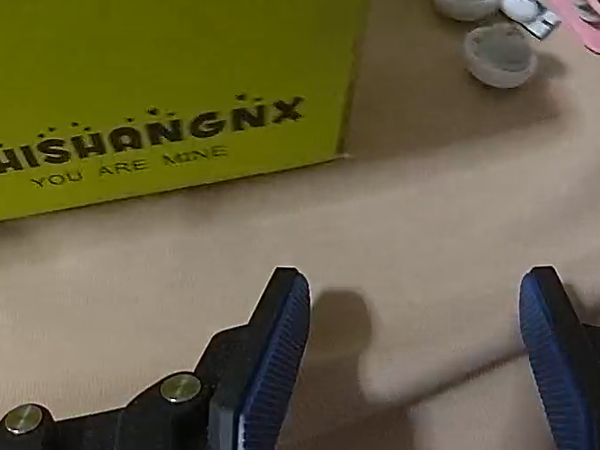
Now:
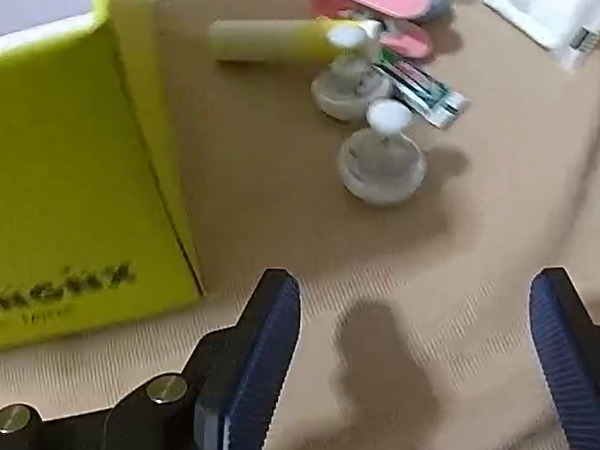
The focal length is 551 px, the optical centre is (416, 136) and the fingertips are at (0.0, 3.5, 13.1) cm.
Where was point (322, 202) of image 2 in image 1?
[446, 83]
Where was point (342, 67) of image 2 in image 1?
out of view
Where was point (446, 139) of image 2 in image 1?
[545, 48]
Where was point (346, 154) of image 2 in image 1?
[471, 42]
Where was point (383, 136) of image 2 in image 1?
[510, 27]
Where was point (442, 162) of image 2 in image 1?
[546, 64]
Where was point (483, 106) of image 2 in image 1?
[575, 25]
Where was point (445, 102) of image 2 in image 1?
[542, 18]
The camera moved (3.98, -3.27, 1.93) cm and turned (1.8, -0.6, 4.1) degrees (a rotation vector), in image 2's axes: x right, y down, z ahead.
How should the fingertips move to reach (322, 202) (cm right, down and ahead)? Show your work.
In image 1: (446, 83)
Lens distortion: small
Corrected for the turn = (446, 83) rotated by (-1.8, 0.6, -4.1) degrees = (448, 98)
Shift in x = 448 − 322 = 126 px
Pixels from centre = 448 − 416 = 32 px
Depth = (focal length × move right − pixels from centre × move ahead) / shift = (551 × 3.98 − 32 × 1.93) / 126 = (2192.98 − 61.76) / 126 = 2131.22 / 126 = 16.9 cm
Right of the camera = (x − centre x) × depth / focal length = (322 − 416) × 16.9 / 551 = -2.9 cm
Down from the camera = (y − centre y) × depth / focal length = (202 − 136) × 16.9 / 551 = 2.0 cm
From the fingertips = (right, down, depth) − fingertips = (-2.9, 2.0, 16.9) − (0.0, 3.5, 13.1) = (-2.9, -1.5, 3.8) cm
Between the fingers? no
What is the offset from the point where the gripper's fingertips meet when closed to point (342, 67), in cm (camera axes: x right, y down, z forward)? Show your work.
In image 1: out of view, so can't triangulate
Depth ≈ 17.9 cm
Right of the camera = (x − centre x) × depth / focal length = (342 − 416) × 17.9 / 551 = -2.4 cm
Down from the camera = (y − centre y) × depth / focal length = (67 − 136) × 17.9 / 551 = -2.2 cm
From the fingertips = (right, down, depth) − fingertips = (-2.4, -2.2, 17.9) − (0.0, 3.5, 13.1) = (-2.4, -5.7, 4.8) cm
Between the fingers? no
